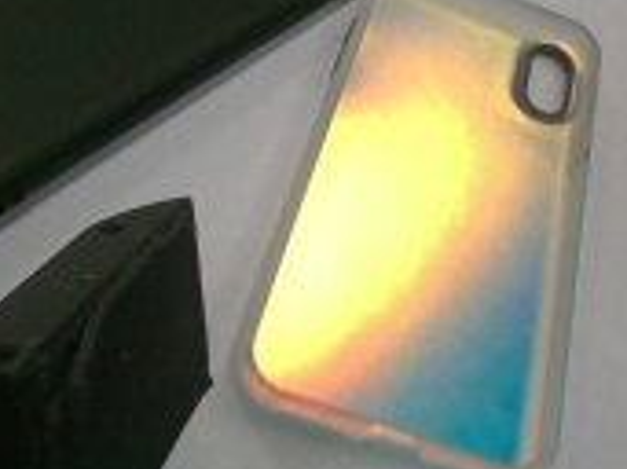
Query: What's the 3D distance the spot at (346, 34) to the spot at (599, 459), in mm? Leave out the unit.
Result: 134
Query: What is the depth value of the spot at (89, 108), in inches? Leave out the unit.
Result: 7.4
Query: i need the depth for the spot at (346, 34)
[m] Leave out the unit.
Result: 0.229
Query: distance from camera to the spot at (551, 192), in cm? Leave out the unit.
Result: 21.8
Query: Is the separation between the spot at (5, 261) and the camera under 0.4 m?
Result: yep
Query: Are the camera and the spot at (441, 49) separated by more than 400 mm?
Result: nope
